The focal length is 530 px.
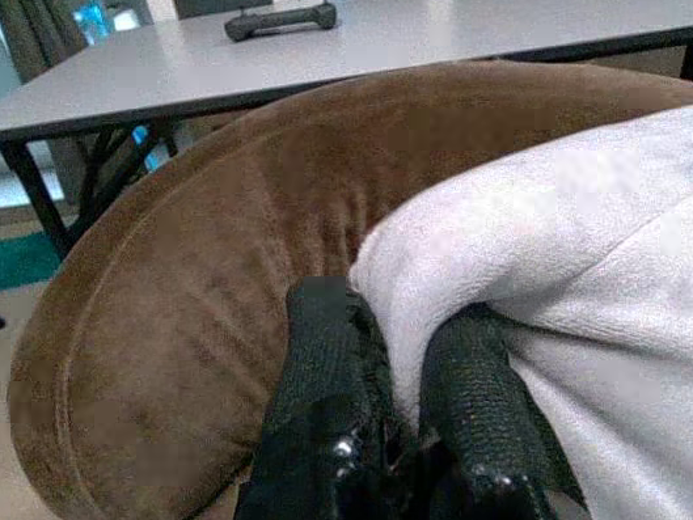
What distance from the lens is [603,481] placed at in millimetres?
83

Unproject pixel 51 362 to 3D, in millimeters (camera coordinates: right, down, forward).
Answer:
(-258, 89, 462)

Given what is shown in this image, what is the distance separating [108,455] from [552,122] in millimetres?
507

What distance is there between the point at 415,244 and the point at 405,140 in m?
0.469

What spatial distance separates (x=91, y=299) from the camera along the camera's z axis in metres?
0.483

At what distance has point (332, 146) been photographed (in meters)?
0.538

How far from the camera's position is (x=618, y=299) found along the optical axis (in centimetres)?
8.1

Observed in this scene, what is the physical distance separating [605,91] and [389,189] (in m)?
0.220

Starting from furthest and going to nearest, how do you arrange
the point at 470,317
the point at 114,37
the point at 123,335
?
the point at 114,37 → the point at 123,335 → the point at 470,317

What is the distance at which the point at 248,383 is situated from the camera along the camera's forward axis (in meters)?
0.555

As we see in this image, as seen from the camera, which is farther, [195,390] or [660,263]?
[195,390]

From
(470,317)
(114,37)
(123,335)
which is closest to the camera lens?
(470,317)

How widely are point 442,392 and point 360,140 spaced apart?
49.3 centimetres

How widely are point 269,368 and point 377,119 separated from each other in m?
0.284

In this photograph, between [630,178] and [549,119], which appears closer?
[630,178]

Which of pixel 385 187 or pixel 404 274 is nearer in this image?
pixel 404 274

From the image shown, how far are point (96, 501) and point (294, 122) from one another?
0.405 metres

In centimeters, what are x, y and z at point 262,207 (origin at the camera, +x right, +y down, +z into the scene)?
(-8.5, -5.4, 53.9)

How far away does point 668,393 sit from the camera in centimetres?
8.0

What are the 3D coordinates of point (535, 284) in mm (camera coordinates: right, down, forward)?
(28, 4, 78)

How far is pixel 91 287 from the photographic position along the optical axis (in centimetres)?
48.6

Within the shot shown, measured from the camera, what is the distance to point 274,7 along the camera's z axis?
3.610 ft

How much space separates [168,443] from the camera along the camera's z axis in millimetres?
510
